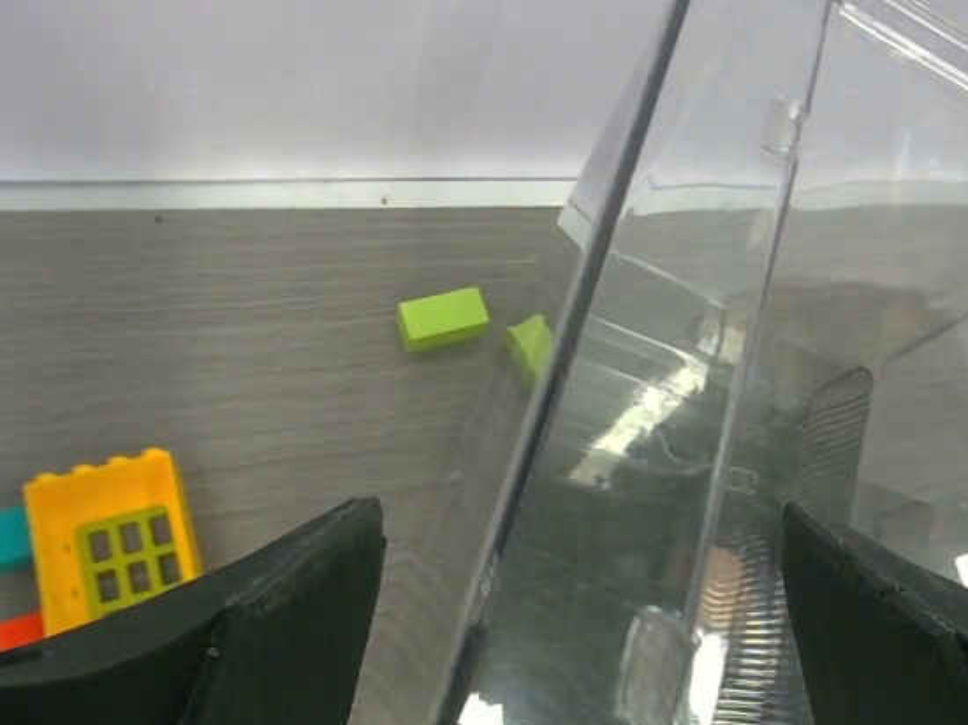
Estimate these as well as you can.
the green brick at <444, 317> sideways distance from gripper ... Left: 3.4 inches
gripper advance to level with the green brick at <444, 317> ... 10.5 inches
